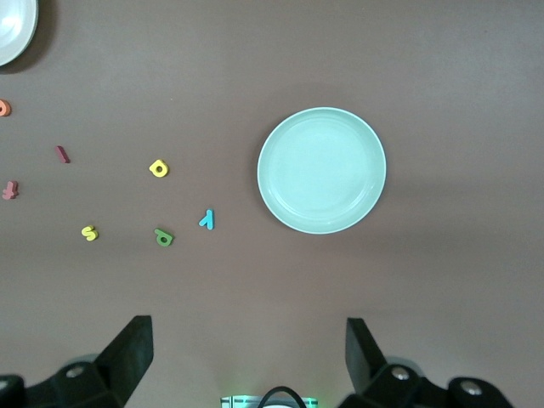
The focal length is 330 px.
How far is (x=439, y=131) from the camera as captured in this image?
0.512 metres

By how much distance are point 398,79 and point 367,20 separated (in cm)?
9.5

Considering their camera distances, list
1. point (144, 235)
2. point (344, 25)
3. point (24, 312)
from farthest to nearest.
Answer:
point (24, 312), point (144, 235), point (344, 25)

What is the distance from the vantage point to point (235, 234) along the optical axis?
1.861 feet

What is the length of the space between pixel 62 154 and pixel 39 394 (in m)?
0.523

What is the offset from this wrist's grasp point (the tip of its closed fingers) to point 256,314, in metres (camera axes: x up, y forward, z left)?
(-0.145, 0.449, 0.022)

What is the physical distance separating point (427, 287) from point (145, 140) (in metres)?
0.547

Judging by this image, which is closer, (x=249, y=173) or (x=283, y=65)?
(x=283, y=65)

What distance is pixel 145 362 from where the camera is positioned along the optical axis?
140mm

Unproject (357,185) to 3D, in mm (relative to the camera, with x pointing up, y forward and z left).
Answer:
(32, 533, -135)

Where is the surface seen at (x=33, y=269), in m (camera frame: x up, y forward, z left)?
(-0.116, 0.592, 0.438)

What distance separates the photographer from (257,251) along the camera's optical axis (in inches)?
22.65

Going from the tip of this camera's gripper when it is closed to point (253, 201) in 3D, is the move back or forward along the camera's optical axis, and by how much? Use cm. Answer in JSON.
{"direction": "forward", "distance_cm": 38.5}

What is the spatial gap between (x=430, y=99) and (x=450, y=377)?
1.760 feet

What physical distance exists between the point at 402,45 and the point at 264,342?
0.559 meters

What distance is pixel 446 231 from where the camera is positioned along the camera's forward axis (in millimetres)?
559

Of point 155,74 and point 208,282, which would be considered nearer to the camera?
point 155,74

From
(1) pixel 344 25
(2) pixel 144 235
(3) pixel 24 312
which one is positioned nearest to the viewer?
(1) pixel 344 25

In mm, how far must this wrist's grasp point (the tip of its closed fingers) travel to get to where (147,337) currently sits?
49

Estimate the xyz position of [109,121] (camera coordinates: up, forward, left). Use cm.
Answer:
(13.3, 51.5, 26.0)

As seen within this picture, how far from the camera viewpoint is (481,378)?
0.644m

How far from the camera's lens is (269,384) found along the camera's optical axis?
0.659m

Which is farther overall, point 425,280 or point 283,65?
point 425,280

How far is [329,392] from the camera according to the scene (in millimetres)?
662

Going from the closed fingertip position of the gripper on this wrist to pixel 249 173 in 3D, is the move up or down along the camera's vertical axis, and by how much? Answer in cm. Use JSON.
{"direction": "up", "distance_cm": 11.1}

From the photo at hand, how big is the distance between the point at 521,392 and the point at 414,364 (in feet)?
0.745

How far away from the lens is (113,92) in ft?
1.650
